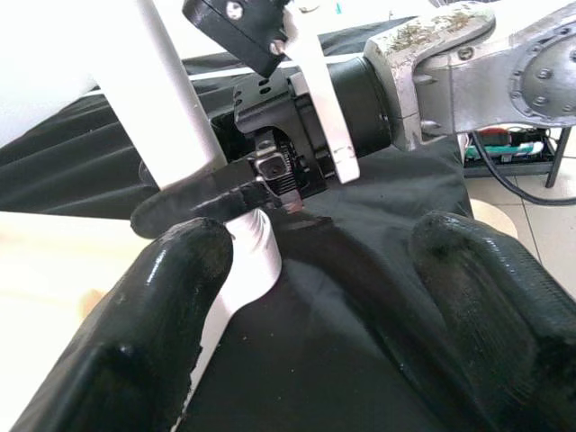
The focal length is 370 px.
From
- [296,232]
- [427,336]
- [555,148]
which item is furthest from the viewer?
[555,148]

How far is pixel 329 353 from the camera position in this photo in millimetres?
199

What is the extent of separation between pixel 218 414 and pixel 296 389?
4.4cm

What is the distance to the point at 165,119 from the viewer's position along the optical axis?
15.1 centimetres

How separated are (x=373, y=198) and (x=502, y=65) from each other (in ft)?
0.459

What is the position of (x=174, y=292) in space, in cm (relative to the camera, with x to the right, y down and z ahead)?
(-2.2, 1.5, 6.8)

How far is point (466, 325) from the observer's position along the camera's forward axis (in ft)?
0.249

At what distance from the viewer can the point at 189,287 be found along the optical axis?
0.073 m

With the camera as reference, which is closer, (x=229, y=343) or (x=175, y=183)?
(x=175, y=183)

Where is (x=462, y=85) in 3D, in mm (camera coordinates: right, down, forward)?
(73, -55, 155)

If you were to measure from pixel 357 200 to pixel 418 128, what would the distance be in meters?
0.116

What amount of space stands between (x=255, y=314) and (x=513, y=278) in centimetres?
18.5

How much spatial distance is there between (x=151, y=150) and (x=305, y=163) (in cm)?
6.7

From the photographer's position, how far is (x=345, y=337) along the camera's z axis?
20.2 centimetres

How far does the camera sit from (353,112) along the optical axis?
0.159 m

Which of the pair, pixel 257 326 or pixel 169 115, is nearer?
pixel 169 115

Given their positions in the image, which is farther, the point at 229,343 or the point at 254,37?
the point at 229,343

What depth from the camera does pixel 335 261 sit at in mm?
239

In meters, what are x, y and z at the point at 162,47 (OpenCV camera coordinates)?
(-0.051, -0.065, 0.141)

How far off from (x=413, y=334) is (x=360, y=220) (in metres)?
0.090

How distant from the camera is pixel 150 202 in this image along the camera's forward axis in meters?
0.164

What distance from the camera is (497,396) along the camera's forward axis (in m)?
0.067

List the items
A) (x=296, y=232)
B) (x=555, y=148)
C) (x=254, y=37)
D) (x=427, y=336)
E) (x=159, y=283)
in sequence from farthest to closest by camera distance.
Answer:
(x=555, y=148)
(x=296, y=232)
(x=427, y=336)
(x=254, y=37)
(x=159, y=283)
